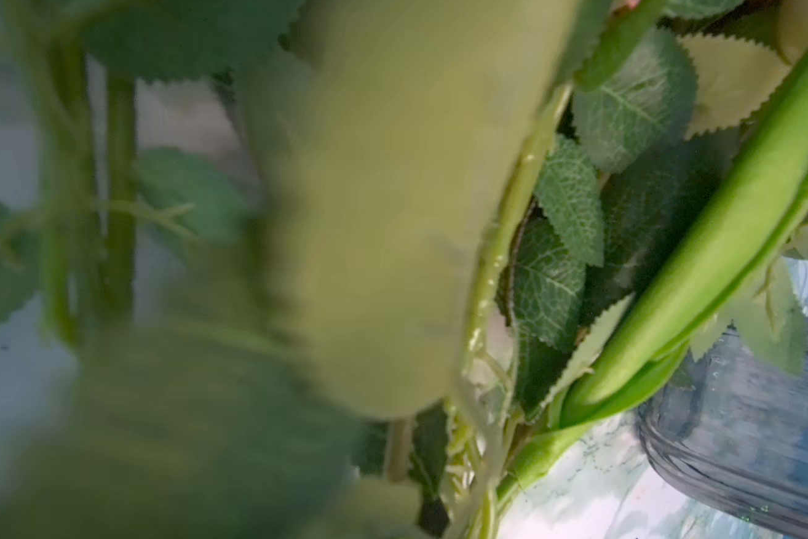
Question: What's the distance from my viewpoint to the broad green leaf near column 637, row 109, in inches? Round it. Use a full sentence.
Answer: Relative to the camera, the broad green leaf near column 637, row 109 sits at a depth of 4in.

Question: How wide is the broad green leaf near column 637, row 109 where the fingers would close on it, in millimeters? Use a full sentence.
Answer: The width across the broad green leaf near column 637, row 109 works out to 21mm.

